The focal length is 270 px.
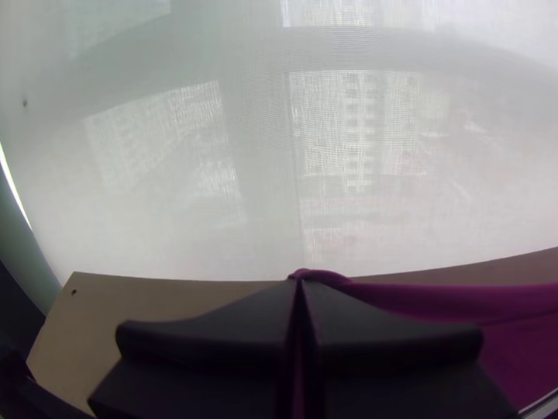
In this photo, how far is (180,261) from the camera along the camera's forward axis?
443mm

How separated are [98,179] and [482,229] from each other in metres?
0.670

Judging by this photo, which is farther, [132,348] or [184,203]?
[184,203]

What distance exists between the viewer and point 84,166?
1.222ft

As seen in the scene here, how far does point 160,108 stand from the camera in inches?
12.70

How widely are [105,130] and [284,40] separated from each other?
296 mm

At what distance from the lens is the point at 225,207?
387mm

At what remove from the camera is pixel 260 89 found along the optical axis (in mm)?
309

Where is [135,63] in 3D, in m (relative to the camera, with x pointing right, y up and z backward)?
(-0.201, 0.200, -0.290)

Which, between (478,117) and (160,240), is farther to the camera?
(160,240)

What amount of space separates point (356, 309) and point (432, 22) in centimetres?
35.5

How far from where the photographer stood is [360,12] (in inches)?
9.64

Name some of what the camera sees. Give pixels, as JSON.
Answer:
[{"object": "pale translucent window blind", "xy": [177, 194]}]

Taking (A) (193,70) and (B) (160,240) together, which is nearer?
(A) (193,70)

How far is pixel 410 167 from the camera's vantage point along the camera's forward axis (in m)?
0.333

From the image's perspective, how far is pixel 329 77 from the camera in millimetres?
296

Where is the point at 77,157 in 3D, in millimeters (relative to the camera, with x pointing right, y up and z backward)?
(-354, 91, -365)

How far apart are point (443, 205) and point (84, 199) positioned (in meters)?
0.617
